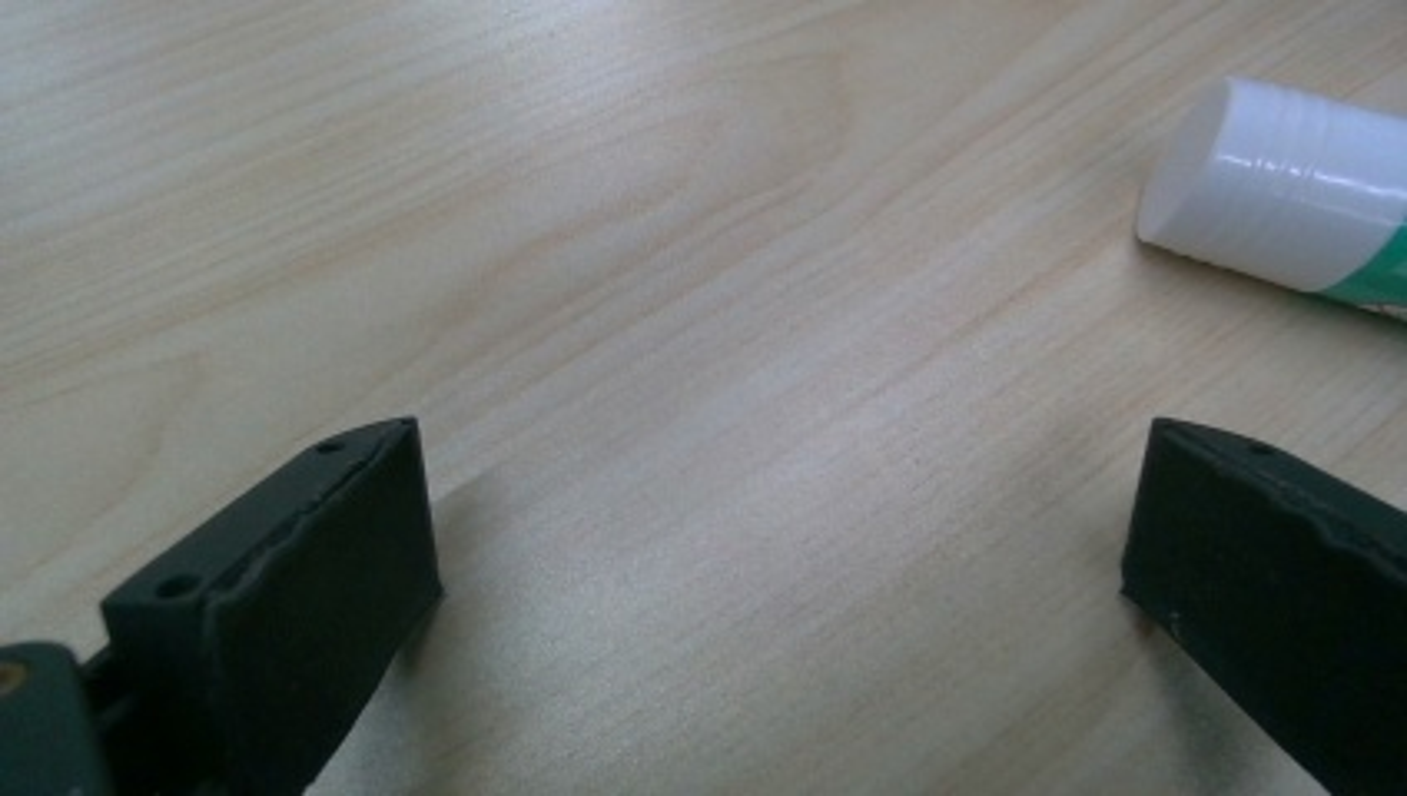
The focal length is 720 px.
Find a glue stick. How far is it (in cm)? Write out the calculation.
Position in the image: (1275, 187)
Edges: (1267, 281), (1316, 99)
Apparent size = √((1316 - 1267)² + (281 - 99)²) = 188 px
True size ≈ 2.6 cm
Depth = focal length · true size / apparent size = 720 · 2.6 / 188 = 10.0 cm
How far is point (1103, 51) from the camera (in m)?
0.144
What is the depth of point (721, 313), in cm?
11.4
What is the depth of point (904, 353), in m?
0.112
